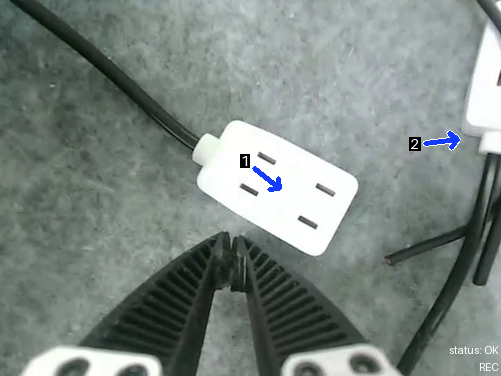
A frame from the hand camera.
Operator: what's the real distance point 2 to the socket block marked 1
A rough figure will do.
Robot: 3 inches.
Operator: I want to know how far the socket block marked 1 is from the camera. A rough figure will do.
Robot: 5 inches.
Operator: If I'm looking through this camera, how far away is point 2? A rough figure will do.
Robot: 6 inches.
